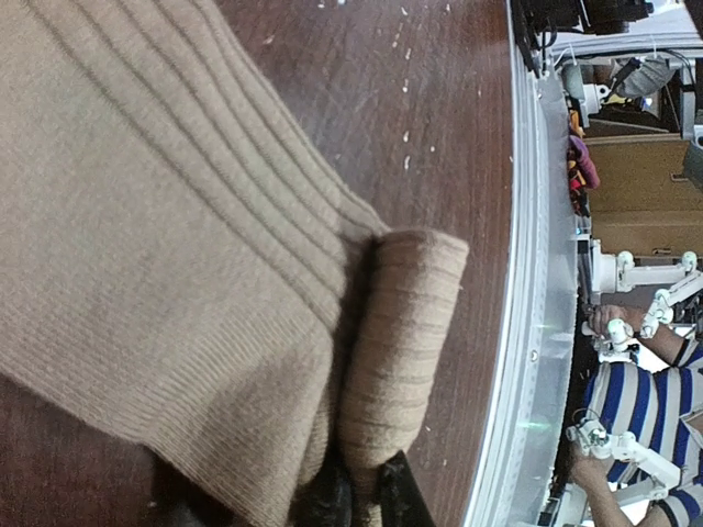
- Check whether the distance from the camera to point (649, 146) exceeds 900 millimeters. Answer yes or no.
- Yes.
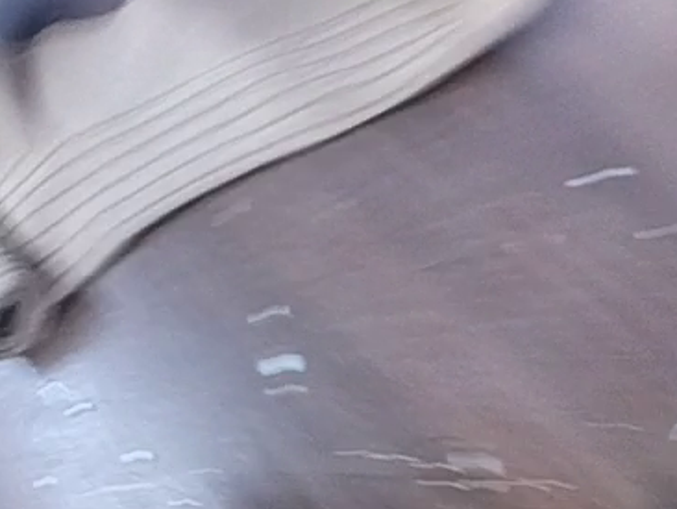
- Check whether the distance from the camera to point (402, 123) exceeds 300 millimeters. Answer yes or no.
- No.
